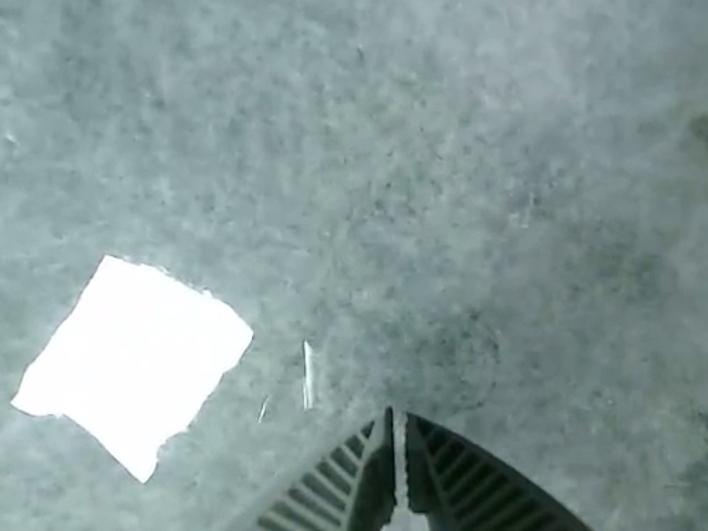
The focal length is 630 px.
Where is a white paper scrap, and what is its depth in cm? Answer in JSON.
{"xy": [133, 361], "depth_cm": 13.5}
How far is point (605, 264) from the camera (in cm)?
14.1
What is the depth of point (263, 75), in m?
0.126
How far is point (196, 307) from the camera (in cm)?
13.4
